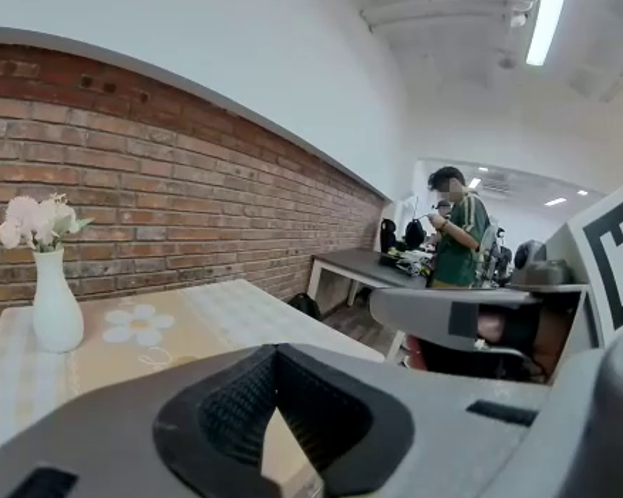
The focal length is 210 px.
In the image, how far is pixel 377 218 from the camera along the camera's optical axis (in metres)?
2.95

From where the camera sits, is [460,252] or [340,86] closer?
[340,86]

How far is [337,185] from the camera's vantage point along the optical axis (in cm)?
172.9

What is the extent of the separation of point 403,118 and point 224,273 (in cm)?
299.5

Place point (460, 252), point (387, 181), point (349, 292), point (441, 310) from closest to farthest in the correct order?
point (441, 310) < point (460, 252) < point (387, 181) < point (349, 292)

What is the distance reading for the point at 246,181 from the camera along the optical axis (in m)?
0.95

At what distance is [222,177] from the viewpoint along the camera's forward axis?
2.725 ft

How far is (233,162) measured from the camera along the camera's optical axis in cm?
86.1

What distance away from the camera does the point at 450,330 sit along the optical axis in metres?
0.11

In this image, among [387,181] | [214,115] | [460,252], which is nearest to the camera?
[214,115]

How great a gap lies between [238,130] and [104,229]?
673 millimetres

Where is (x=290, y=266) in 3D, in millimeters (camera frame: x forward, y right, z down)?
(1446, -137, 121)

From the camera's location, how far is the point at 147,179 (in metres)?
0.57

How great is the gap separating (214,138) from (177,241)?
0.44 m

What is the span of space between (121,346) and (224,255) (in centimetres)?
65.3

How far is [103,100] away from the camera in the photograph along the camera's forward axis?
1.216 feet

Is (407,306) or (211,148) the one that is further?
(211,148)

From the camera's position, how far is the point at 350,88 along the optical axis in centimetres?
128.2

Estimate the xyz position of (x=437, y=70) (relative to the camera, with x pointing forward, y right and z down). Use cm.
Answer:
(209.4, 167.7, -217.1)

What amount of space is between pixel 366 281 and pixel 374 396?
1.43m

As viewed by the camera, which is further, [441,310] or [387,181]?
[387,181]

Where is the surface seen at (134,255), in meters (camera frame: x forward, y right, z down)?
(0.595, -0.611, 0.028)

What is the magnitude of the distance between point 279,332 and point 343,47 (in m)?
1.66
